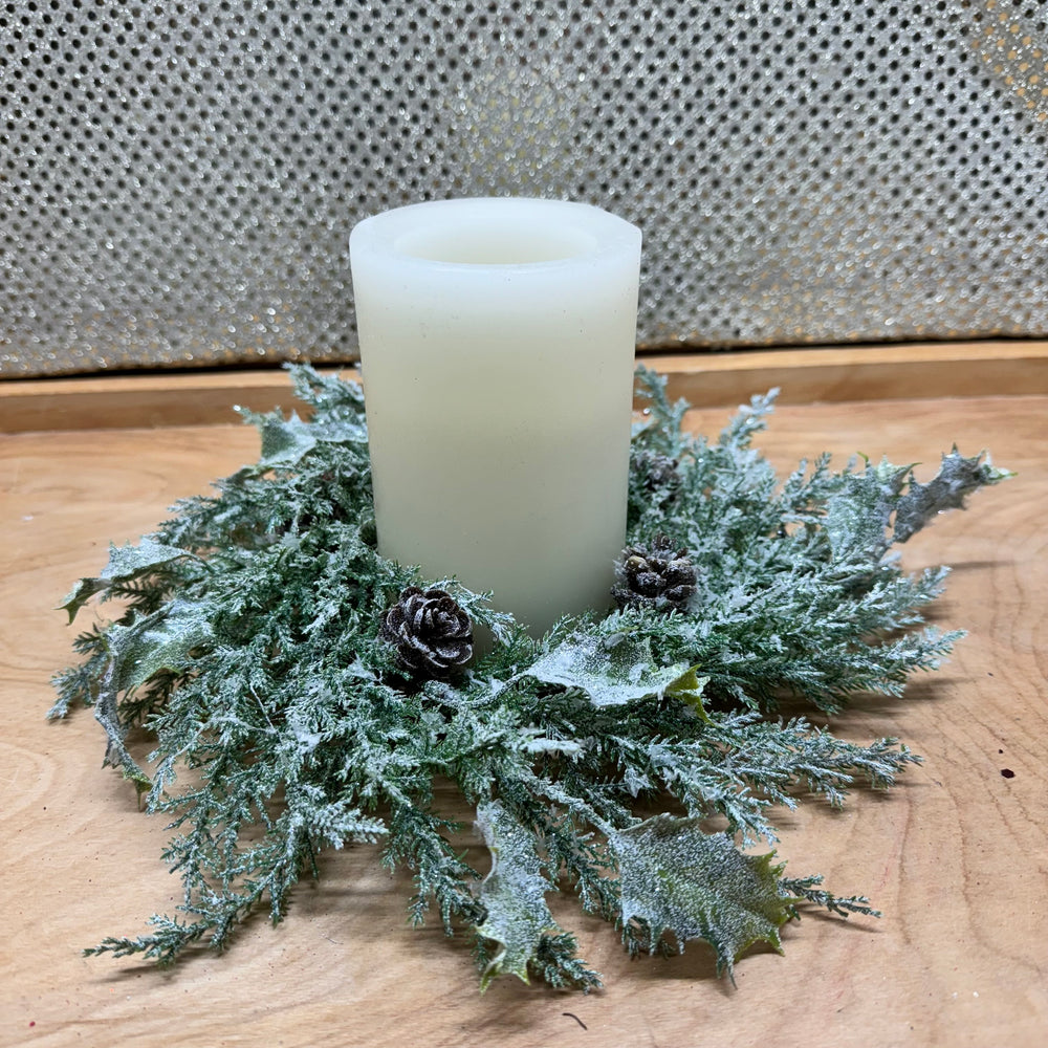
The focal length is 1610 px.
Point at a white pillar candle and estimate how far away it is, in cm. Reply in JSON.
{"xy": [501, 393], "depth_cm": 43.2}
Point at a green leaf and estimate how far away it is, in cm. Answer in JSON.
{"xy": [512, 895], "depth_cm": 38.0}
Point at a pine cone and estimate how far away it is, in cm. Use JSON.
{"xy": [429, 633], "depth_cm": 43.8}
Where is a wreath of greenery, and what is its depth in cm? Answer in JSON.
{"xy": [521, 712], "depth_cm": 42.5}
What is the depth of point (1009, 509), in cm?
57.7
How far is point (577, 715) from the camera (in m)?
0.43
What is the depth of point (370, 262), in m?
0.44
